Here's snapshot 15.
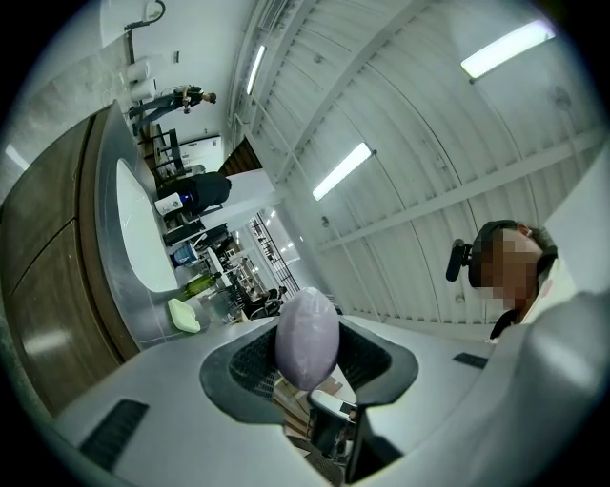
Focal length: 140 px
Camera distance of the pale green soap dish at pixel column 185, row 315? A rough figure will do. Around 0.3 metres.
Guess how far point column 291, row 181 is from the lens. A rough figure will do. Around 3.1 metres.
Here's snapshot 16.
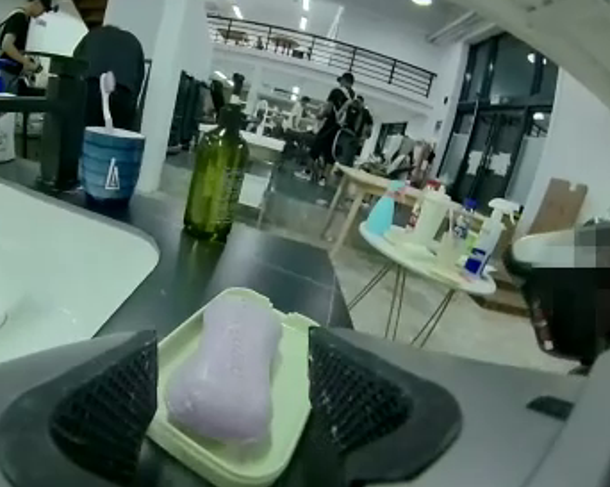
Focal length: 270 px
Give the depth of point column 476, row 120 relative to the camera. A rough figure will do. Around 5.4 metres.
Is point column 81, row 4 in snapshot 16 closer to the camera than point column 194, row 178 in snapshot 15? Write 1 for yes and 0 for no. 0
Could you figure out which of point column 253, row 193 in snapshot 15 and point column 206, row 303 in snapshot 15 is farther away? Point column 253, row 193 in snapshot 15.
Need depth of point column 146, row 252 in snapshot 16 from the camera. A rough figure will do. Around 0.2 metres.
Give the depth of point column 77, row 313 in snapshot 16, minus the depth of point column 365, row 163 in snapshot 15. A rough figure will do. -1.5 metres.
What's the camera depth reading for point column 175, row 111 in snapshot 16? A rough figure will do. Around 2.5 metres.
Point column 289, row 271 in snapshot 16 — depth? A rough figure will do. Around 0.3 metres.
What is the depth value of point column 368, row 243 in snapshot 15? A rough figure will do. Around 2.2 metres.
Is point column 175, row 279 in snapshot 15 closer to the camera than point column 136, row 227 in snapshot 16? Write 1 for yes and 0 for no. 0
